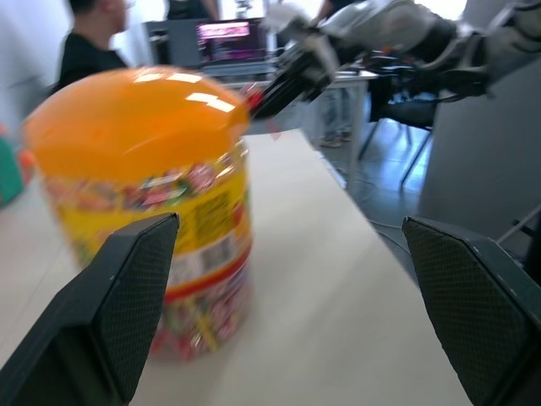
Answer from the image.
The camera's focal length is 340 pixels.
- Please compare point (210,315) and point (159,262) and say which is nearer to the camera.
- point (159,262)
- Can you estimate how far point (143,270) is from point (194,244)?
- about 5.1 in
- What is the depth value of point (193,237)?
- about 7.8 in
